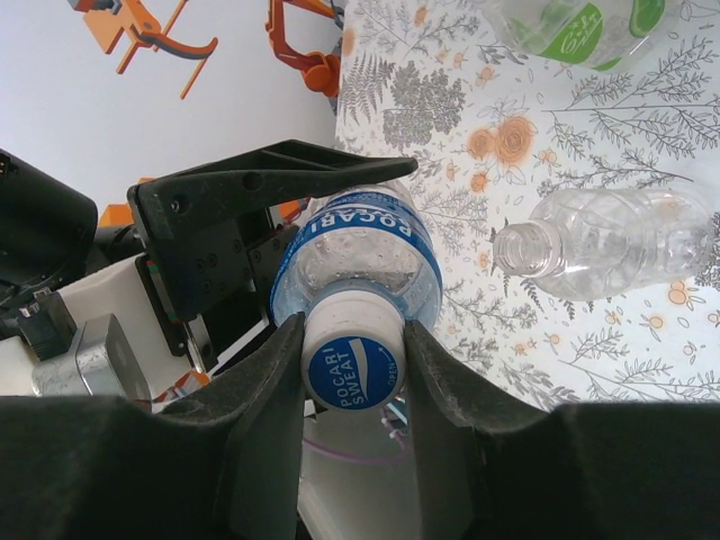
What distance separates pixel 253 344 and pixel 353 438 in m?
0.572

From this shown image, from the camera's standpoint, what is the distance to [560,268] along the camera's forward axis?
233 millimetres

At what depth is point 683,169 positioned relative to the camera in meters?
0.298

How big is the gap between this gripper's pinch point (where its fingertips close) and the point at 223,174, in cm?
8.7

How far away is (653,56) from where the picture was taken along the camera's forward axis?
308 millimetres

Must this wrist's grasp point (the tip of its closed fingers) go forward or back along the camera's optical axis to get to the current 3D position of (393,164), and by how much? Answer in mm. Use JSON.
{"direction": "forward", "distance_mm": 60}

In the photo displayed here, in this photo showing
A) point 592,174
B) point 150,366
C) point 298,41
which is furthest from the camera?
point 298,41

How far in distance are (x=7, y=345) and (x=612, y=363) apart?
1.248 feet

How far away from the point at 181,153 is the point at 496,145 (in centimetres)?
47.1

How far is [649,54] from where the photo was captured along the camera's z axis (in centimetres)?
31.0

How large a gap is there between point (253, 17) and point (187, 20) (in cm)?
9.9

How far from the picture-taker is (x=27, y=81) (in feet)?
1.800

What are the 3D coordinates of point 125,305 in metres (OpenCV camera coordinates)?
(-0.097, 0.015, 0.181)

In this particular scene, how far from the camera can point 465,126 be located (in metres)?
0.469

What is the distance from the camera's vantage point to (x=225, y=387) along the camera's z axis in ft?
0.280

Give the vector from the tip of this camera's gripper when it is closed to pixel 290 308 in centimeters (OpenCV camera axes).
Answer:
(-2.3, -0.5, 0.6)

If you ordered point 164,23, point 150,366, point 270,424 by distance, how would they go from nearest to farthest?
1. point 270,424
2. point 150,366
3. point 164,23

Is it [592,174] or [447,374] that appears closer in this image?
[447,374]

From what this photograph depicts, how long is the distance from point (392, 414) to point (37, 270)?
1.676 ft

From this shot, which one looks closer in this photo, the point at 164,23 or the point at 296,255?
the point at 296,255

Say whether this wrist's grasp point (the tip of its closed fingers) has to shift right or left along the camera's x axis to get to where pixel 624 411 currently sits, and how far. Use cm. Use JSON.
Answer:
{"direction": "right", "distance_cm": 2.2}

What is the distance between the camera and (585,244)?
233mm

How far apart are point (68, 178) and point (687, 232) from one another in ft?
2.294

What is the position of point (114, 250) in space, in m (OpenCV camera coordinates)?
(-0.133, -0.010, 0.236)

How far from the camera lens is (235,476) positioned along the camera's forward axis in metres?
0.062

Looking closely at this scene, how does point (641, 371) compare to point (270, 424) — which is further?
point (641, 371)

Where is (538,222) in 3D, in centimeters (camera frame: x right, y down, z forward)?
(9.3, -2.4, 23.2)
